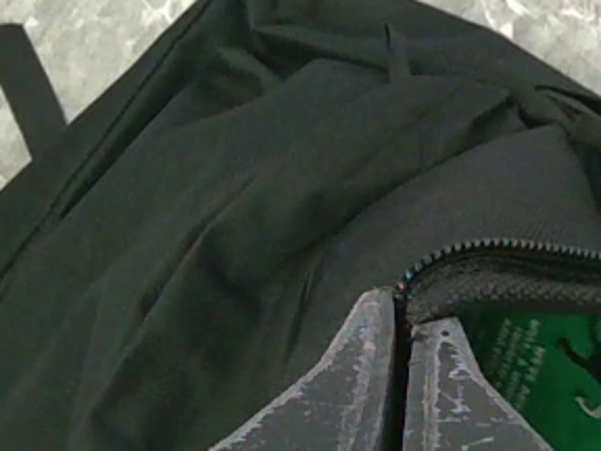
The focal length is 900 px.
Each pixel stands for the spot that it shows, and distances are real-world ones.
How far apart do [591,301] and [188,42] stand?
0.313 m

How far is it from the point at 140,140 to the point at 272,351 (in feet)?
0.547

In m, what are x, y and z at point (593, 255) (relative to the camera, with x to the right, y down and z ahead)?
(0.070, 0.007, 0.206)

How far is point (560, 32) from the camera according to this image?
1.528 ft

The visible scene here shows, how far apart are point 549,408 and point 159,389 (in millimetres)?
147

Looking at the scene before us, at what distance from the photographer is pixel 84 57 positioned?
54.4 cm

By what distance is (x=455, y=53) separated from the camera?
433 mm

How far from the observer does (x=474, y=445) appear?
0.275ft

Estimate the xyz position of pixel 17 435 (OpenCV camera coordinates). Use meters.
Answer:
(-0.112, 0.085, 0.390)

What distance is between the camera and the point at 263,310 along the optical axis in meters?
0.313

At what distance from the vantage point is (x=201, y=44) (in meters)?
0.469

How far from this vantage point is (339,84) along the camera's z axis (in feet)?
1.388

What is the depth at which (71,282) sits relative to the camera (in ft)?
1.352

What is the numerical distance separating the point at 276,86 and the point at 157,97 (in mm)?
60

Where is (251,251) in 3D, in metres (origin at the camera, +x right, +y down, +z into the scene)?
(-0.015, 0.009, 0.310)

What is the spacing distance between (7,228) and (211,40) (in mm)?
134

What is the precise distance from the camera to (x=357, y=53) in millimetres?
442
